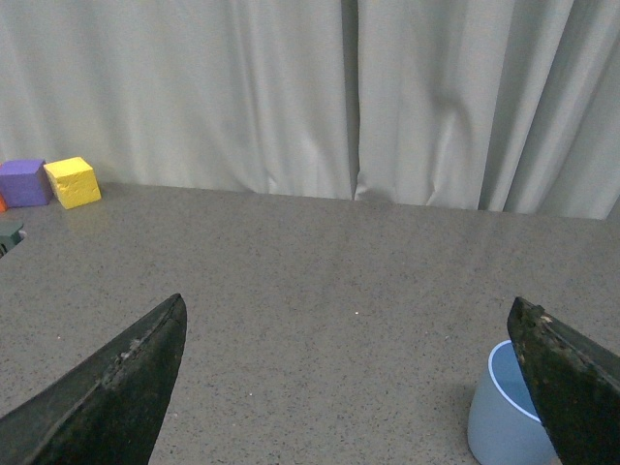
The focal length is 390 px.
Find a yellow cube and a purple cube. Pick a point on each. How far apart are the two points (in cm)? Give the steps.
Yellow cube: pixel (73, 183), depth ≈ 62.8 cm
Purple cube: pixel (24, 183), depth ≈ 61.9 cm
Difference across the image ≈ 7.3 cm
Depth difference = 62.8 − 61.9 = 0.9 cm
Distance = √(difference across the image² + depth difference²) = √(7.3² + 0.9²) = 7.4 cm
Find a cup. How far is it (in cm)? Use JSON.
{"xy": [504, 412], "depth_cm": 27.9}
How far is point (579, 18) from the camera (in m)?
0.56
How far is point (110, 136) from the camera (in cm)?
67.7
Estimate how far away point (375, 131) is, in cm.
62.8
